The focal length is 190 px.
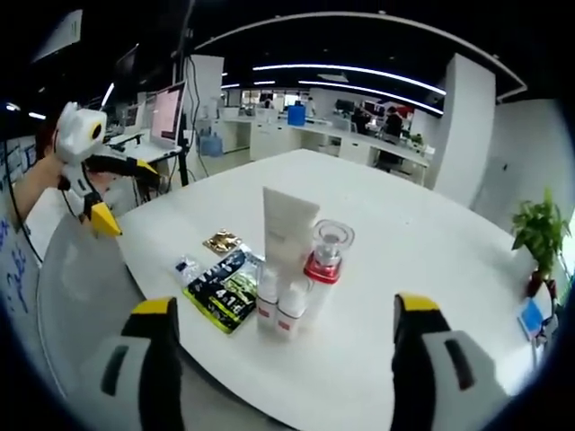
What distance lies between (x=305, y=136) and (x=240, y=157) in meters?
1.282

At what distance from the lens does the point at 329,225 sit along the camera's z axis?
0.576 ft

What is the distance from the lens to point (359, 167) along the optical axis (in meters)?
0.985

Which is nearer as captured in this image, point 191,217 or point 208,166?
point 191,217

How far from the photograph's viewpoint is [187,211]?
46.5 centimetres

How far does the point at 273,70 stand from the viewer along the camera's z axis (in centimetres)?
443.8

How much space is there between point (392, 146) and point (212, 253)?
293.1 centimetres

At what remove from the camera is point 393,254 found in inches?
15.17

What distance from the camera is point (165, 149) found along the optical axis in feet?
1.808

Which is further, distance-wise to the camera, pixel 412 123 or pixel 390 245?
pixel 412 123

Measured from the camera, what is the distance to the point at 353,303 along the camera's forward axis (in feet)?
0.903

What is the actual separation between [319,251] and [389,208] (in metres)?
0.529

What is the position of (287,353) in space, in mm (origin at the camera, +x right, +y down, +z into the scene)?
(3, 184, 200)

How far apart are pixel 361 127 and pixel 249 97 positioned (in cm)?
340.1

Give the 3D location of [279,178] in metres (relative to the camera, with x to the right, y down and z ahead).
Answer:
(-0.022, -0.138, 0.715)

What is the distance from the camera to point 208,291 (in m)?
0.271

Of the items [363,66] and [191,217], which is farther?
[363,66]
